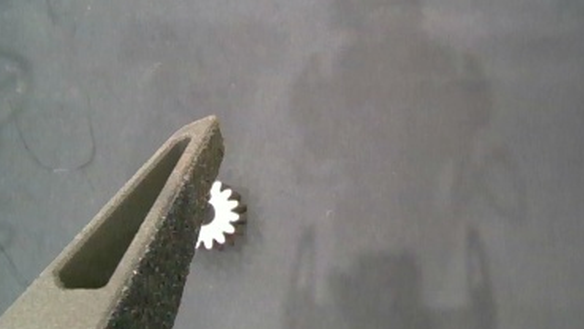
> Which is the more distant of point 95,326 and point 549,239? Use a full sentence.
Comparing point 95,326 with point 549,239, the object at greater depth is point 549,239.
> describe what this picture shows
A tan and dark speckled gripper finger partly covers a small white toothed gear on a grey surface with faint shadows or reflections on the right.
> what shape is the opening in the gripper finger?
long, narrow triangle
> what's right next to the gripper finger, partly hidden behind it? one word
Gear
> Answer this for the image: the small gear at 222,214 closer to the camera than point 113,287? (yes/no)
No.
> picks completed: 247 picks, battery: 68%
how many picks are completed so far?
247 picks have been completed.
